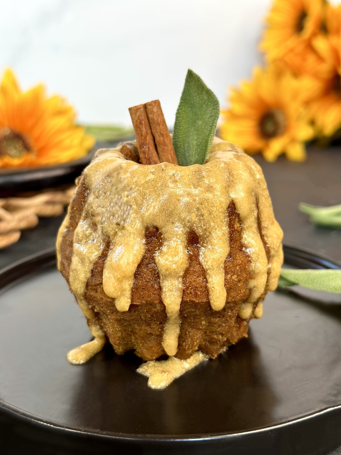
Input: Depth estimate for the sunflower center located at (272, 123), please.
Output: About 646 mm
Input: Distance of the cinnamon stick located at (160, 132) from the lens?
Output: About 337 mm
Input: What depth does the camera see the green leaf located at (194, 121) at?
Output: About 342 mm
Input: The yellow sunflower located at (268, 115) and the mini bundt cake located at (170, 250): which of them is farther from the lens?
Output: The yellow sunflower
